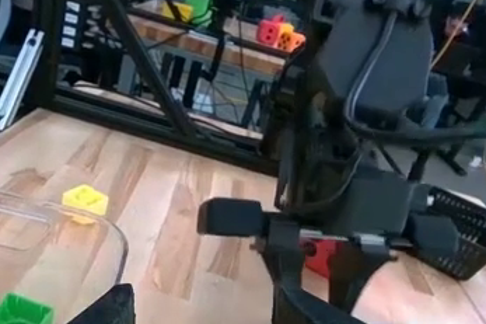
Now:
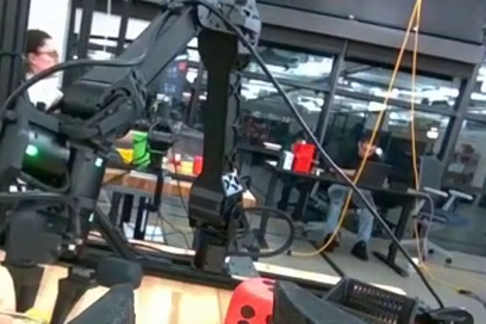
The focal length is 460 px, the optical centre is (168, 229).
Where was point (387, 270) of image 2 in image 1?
[444, 167]
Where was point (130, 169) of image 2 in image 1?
[189, 28]
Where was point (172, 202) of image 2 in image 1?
[229, 70]
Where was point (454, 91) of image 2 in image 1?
out of view
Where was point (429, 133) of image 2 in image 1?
out of view
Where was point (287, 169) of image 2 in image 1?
hidden
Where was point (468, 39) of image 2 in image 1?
out of view
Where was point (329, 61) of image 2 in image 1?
out of view
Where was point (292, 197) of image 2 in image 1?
hidden
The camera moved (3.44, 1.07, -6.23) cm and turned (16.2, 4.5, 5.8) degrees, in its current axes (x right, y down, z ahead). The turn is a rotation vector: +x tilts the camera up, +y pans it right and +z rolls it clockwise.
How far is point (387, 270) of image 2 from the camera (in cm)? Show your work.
Same point in image 1: (444, 167)
Lens distortion: small
Without the rotation = (444, 167) rotated by (-16.2, -4.5, -5.8) degrees = (395, 273)
Disparity in x = 395 - 387 = 8 px, too small to triangulate
Estimated depth ~ 383.9 cm
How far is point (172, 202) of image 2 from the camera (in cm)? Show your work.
Same point in image 1: (229, 70)
Lens distortion: small
Without the rotation = (229, 70) rotated by (-16.2, -4.5, -5.8) degrees = (181, 203)
Disparity in x = 181 - 172 = 9 px, too small to triangulate
Estimated depth ~ 168.7 cm
